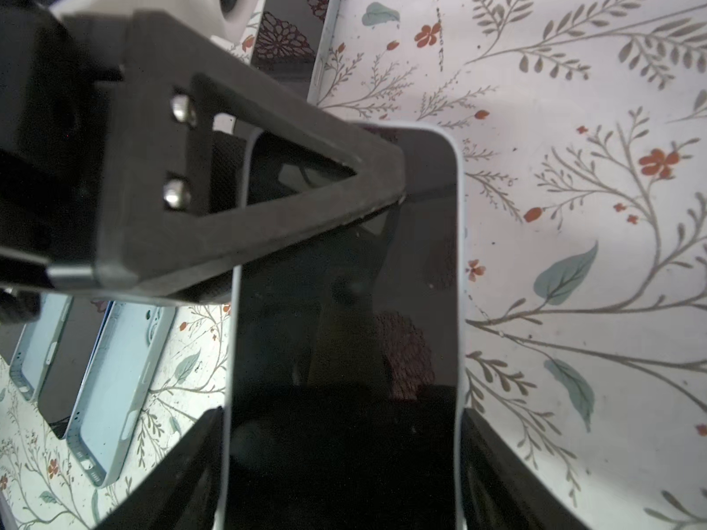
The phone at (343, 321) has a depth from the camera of 9.2 cm.
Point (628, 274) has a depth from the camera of 13.2 cm.
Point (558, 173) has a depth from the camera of 14.9 cm.
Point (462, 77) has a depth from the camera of 17.8 cm.
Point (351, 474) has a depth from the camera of 8.6 cm.
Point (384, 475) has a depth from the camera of 8.6 cm.
